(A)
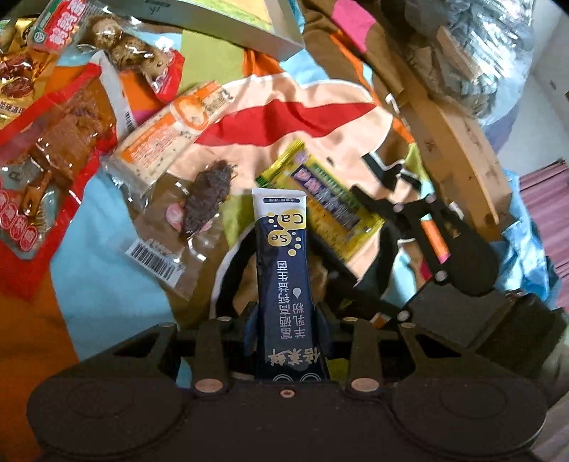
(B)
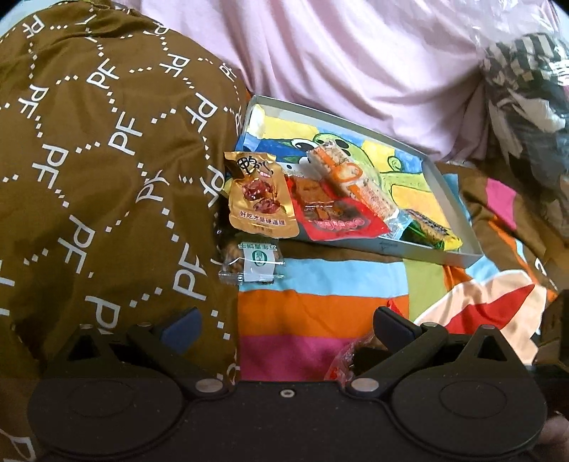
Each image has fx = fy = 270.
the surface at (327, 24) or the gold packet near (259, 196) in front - The gold packet near (259, 196)
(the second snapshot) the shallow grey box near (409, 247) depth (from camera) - 27.7 centimeters
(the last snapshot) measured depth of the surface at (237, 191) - 21.4 centimeters
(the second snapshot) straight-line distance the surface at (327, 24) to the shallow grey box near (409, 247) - 40.9 centimeters
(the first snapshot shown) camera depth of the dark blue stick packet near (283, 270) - 15.3 centimeters
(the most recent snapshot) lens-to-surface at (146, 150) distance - 18.6 centimeters
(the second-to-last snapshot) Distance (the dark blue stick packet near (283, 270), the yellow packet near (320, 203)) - 8.4 centimeters
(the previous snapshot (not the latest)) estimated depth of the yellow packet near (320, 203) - 21.5 centimeters
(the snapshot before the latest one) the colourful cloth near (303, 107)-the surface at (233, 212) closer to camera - The surface at (233, 212)
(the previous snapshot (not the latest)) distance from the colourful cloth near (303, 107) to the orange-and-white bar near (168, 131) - 19.2 centimeters
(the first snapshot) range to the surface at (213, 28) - 18.4 centimeters
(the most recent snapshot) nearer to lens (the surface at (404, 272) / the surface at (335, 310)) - The surface at (335, 310)
